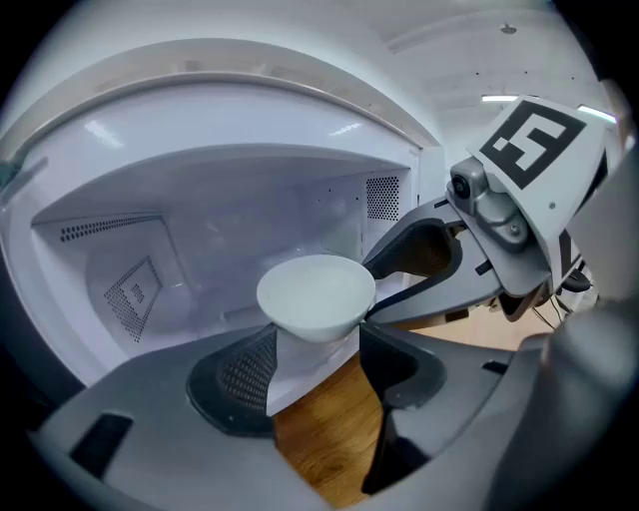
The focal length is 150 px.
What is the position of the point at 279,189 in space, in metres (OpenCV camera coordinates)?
(-0.087, -0.145, 0.315)

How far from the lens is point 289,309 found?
0.096 meters

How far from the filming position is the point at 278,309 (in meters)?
0.095

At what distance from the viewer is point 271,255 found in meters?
0.361

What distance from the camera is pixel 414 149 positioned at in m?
0.143

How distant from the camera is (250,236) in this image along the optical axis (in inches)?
12.43

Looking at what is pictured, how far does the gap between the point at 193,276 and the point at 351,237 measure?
0.310 m

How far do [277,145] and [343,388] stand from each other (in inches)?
8.86

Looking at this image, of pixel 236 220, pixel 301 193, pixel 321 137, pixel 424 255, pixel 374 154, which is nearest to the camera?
pixel 321 137

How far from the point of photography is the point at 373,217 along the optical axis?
0.208 metres

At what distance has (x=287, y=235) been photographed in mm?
368

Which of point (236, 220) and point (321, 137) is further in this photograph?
point (236, 220)

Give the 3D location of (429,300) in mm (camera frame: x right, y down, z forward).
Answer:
(70, 30, 80)

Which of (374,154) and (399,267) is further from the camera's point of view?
(399,267)

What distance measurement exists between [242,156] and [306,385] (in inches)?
7.37

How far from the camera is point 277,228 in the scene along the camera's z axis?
349mm
